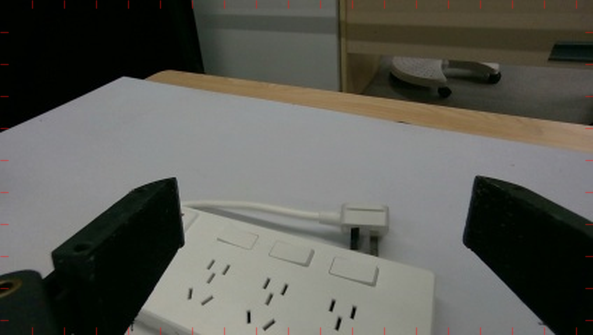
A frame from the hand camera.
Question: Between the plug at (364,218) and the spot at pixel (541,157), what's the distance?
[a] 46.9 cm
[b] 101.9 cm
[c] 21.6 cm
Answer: [c]

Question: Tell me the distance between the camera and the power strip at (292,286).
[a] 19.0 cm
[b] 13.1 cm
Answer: [a]

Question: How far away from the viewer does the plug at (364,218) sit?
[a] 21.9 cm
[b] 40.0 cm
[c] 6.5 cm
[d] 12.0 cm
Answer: [a]

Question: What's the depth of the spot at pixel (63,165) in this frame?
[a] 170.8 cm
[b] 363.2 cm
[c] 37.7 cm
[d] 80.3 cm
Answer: [c]

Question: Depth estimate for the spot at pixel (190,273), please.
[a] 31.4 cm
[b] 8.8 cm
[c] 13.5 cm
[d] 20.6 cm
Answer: [d]

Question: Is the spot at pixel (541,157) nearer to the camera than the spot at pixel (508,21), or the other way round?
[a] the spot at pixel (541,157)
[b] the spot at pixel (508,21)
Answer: [a]

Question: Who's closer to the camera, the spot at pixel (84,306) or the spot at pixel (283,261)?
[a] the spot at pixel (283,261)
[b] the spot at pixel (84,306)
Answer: [b]

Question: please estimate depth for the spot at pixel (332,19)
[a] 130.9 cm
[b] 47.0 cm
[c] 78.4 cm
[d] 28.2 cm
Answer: [a]

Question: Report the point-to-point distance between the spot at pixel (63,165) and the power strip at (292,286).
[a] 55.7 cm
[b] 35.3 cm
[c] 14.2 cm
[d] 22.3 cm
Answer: [b]

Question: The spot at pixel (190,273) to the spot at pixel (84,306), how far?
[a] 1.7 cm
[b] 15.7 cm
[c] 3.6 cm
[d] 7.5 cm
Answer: [b]

